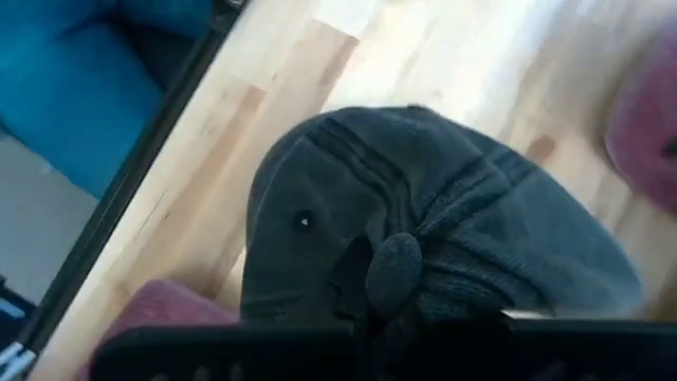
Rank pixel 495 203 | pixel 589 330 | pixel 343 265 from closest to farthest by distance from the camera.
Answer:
pixel 589 330, pixel 343 265, pixel 495 203

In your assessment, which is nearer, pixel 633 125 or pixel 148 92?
pixel 633 125

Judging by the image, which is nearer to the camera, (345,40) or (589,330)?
(589,330)

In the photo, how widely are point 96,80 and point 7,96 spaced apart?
0.113m

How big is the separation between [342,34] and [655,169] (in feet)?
0.761

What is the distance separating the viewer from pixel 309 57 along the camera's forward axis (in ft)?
0.856

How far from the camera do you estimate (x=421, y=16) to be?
259 millimetres

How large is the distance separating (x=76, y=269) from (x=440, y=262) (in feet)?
0.914

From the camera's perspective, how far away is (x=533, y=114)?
24.5 centimetres

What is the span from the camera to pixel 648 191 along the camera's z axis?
228 millimetres

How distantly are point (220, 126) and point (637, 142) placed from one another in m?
0.285

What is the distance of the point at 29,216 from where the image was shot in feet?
3.370

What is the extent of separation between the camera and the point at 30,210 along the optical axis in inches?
40.55

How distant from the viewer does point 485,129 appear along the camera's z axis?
24.6cm

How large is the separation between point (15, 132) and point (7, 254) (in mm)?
776

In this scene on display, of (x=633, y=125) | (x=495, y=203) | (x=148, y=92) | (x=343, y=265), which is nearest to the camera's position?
(x=343, y=265)

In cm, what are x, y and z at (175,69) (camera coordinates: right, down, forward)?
(-28.2, -20.3, 57.0)

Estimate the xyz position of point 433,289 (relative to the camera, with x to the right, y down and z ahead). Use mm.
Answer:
(18, 20, 70)

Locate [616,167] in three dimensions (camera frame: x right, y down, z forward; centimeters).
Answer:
(18.9, -1.6, 23.6)

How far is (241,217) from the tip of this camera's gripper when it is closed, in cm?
16.5

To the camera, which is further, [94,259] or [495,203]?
[94,259]

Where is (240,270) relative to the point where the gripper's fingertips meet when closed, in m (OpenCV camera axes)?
(-0.084, 0.039, 0.137)

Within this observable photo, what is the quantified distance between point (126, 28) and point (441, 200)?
0.666 m

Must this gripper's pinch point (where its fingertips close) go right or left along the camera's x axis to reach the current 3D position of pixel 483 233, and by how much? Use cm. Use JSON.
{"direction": "right", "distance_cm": 3.0}

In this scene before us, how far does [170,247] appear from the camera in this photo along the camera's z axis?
25.1 cm

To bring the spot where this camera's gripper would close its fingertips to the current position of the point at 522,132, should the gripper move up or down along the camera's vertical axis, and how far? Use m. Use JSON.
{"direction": "up", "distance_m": 0.060}

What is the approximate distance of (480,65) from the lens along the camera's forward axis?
25.2cm
